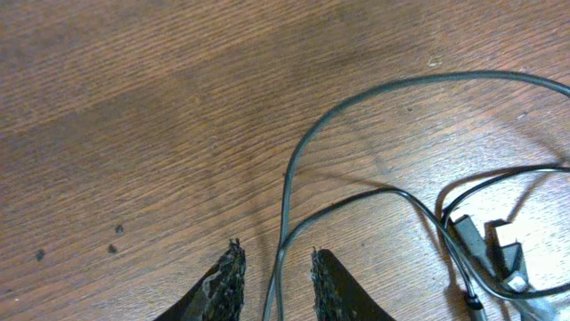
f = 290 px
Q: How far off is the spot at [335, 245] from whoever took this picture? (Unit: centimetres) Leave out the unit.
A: 17.2
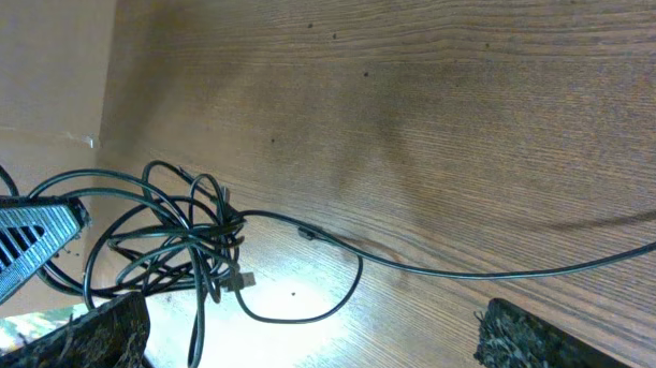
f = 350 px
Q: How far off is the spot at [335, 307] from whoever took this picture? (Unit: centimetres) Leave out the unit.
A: 31.8
